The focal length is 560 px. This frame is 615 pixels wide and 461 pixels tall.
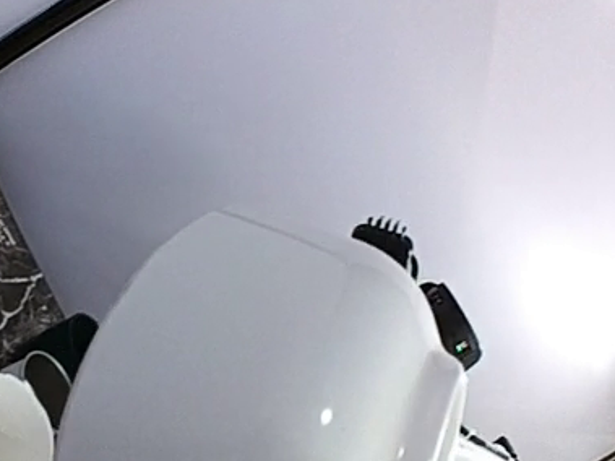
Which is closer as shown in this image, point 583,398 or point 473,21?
point 473,21

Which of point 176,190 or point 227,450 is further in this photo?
point 176,190

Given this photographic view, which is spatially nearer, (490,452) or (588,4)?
(490,452)

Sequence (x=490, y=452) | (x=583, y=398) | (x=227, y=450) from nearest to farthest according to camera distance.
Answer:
(x=227, y=450)
(x=490, y=452)
(x=583, y=398)

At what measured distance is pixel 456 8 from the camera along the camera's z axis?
722 millimetres

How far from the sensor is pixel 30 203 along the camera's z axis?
0.737 meters

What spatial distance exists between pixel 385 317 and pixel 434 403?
1.9 cm

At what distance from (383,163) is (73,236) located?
446 millimetres

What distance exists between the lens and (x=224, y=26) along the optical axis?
71.8 cm

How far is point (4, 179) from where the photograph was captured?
0.730 m

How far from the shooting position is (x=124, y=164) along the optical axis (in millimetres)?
735

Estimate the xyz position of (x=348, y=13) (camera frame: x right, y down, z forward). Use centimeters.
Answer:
(6.2, -29.2, 72.1)

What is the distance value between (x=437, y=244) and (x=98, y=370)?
71.4cm

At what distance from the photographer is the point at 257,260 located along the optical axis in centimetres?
9.5

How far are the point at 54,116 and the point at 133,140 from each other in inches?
5.00

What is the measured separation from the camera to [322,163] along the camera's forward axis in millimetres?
743

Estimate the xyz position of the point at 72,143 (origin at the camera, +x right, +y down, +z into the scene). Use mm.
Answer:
(-329, -125, 730)

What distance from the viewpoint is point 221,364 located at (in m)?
0.082

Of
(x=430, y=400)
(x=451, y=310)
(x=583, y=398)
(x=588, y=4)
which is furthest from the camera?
(x=583, y=398)

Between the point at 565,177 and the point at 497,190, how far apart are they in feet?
0.365

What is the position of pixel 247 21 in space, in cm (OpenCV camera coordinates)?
(-7.5, -28.3, 71.8)

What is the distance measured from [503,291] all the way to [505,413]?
19.3 centimetres

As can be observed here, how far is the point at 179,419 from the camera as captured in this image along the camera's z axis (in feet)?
0.253
